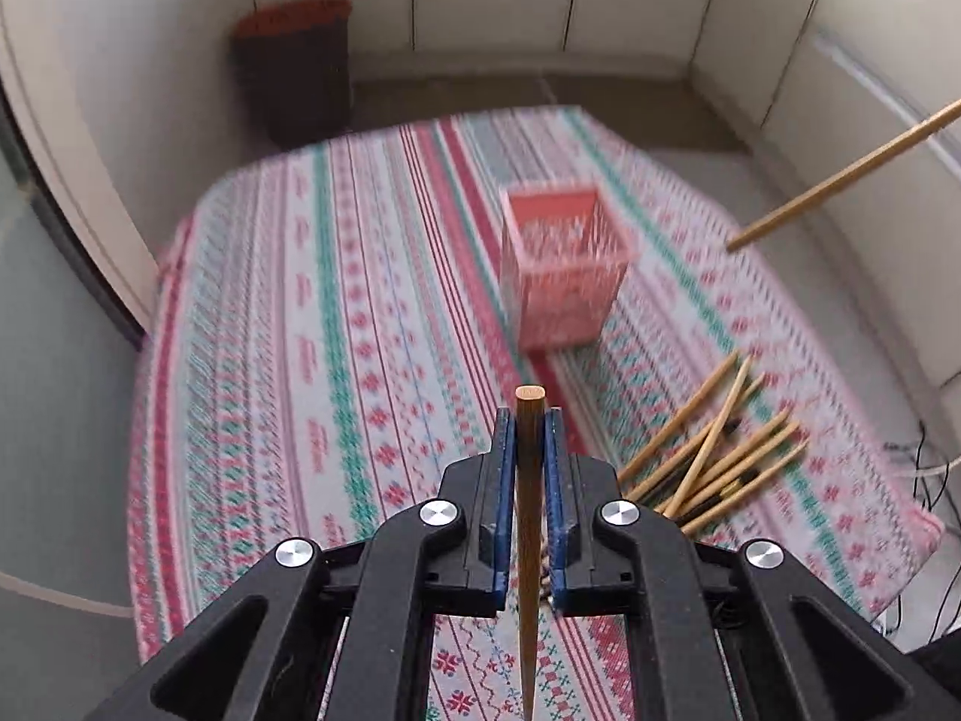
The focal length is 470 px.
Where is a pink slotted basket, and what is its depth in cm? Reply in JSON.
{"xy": [568, 271], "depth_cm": 28.2}
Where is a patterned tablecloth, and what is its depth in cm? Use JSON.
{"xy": [353, 346], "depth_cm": 33.5}
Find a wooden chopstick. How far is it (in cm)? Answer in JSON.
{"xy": [530, 541], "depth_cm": 12.2}
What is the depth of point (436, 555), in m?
0.07
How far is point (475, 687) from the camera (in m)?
0.20
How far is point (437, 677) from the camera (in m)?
0.20
